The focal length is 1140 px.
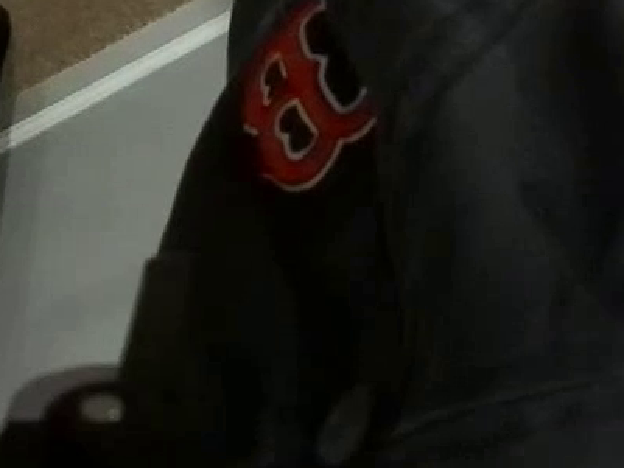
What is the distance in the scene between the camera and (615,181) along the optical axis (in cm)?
19.4

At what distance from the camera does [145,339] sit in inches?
5.22

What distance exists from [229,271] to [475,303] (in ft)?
0.24

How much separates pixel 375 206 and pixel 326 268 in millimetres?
17

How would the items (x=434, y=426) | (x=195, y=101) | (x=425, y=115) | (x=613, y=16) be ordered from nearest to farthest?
(x=434, y=426), (x=425, y=115), (x=613, y=16), (x=195, y=101)

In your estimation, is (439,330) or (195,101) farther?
(195,101)

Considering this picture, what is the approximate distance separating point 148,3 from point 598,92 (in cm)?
118.1

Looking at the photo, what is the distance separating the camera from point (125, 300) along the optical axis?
3.487ft

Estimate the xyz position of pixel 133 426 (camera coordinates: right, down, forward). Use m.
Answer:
(-0.018, 0.019, 0.114)

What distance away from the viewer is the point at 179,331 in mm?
136

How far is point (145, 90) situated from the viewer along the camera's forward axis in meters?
1.30

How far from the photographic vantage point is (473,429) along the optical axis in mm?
170

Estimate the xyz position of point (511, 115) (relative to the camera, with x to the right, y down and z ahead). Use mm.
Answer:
(35, -21, 201)

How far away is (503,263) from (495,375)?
0.02m

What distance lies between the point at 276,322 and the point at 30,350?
0.91 metres

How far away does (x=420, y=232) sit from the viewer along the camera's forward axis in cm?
18.8

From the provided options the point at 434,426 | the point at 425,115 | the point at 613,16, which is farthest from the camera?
the point at 613,16

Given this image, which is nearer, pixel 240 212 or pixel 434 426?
pixel 434 426

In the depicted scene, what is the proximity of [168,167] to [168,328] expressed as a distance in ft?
3.44

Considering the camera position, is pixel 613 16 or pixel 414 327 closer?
pixel 414 327

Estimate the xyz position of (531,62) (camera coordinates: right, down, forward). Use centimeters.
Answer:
(4.1, -3.2, 21.3)

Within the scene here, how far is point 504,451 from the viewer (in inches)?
6.61

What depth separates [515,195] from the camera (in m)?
0.19
